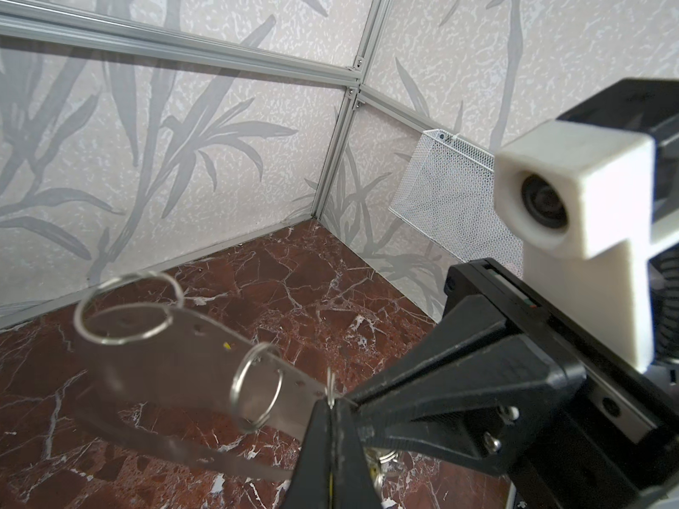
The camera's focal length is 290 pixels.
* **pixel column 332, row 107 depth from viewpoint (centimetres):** 75.2
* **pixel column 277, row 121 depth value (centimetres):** 64.6
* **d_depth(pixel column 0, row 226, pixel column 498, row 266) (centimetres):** 22.2
